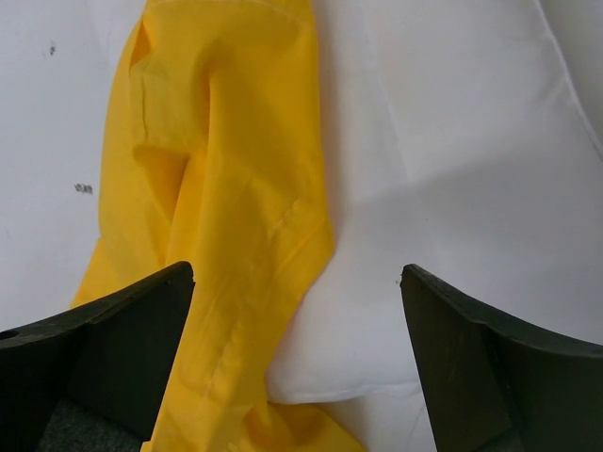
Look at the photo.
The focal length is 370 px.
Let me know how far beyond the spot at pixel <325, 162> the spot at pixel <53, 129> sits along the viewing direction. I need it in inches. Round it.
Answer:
9
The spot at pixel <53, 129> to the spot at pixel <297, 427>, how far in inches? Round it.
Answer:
18
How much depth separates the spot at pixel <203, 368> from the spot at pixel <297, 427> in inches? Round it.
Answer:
4
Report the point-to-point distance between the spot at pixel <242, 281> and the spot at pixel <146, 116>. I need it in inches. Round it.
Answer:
4
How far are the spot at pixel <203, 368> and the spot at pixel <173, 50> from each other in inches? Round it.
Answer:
7
